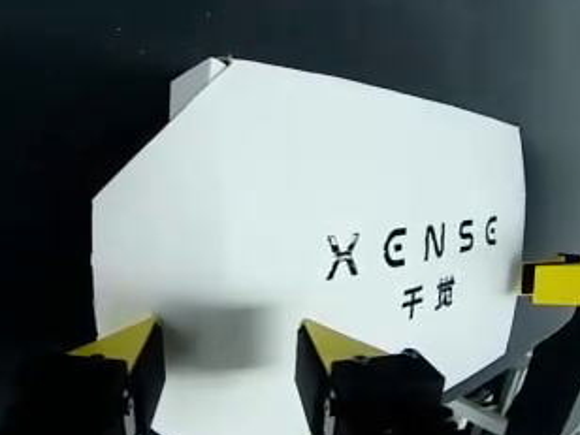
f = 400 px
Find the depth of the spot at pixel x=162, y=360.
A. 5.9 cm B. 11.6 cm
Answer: B.
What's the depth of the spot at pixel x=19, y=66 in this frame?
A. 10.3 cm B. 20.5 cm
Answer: A.
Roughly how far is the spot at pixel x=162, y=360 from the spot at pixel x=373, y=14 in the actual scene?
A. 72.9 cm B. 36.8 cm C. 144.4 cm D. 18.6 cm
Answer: D.
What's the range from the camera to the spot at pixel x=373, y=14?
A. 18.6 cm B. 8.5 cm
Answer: A.
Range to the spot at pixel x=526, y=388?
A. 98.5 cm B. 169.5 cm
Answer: A.
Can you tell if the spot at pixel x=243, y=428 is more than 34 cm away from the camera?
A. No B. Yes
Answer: A.
